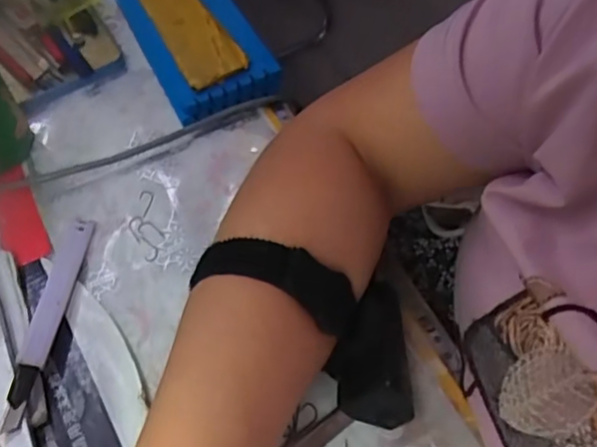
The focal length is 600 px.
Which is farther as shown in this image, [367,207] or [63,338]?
[63,338]

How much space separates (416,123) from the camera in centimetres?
29.9

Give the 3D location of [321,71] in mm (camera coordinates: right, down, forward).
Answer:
(51, -342, 1324)

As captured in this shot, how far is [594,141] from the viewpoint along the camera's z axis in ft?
0.779

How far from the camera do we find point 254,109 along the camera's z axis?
0.431 meters

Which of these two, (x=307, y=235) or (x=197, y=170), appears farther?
(x=197, y=170)

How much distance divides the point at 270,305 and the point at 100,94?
0.271 m

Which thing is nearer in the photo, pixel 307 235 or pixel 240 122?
pixel 307 235

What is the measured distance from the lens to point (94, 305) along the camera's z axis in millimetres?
358

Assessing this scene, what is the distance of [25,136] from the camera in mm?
406

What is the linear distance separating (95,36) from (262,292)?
32.4 centimetres

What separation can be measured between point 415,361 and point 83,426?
0.182 m

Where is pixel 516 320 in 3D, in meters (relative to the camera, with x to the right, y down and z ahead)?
(0.096, 0.042, 0.281)

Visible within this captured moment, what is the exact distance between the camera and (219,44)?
421mm

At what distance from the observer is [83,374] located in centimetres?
33.4

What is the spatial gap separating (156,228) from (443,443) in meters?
0.207

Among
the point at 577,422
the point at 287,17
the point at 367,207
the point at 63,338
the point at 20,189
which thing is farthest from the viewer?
the point at 287,17

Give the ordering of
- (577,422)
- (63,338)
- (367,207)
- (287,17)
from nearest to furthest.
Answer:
(577,422)
(367,207)
(63,338)
(287,17)

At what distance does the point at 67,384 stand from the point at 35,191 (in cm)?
14.1

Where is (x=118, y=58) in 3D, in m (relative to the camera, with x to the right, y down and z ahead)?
(-0.142, -0.130, 0.451)

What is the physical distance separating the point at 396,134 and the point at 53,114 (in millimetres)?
277

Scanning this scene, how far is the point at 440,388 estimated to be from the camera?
33.6cm

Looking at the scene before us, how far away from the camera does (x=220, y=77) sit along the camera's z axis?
1.356 feet
